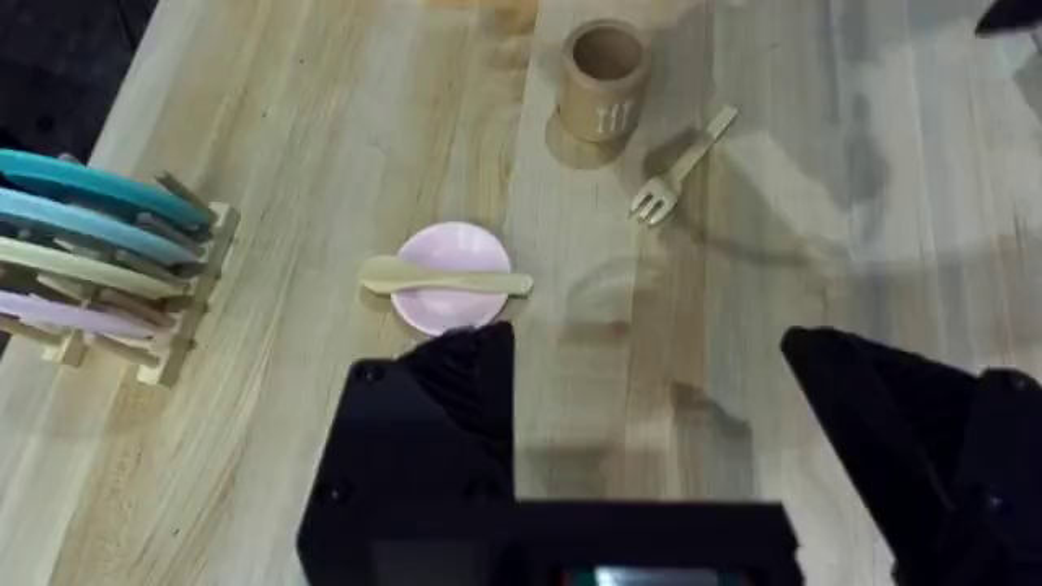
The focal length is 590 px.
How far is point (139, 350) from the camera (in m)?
0.365
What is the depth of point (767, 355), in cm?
36.7
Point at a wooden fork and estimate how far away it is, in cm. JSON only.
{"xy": [681, 166], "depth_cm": 41.2}
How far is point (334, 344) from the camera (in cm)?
38.2
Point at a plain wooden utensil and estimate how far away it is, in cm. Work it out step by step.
Pixel: (448, 280)
Edge pixels: (358, 275), (531, 277)
Size in pixels = sqrt((531 - 358)^2 + (277 - 275)^2) = 173 px
Real size: about 11.0 cm
Depth = focal length * real size / size in pixels = 590 * 11.0 / 173 = 37.5 cm
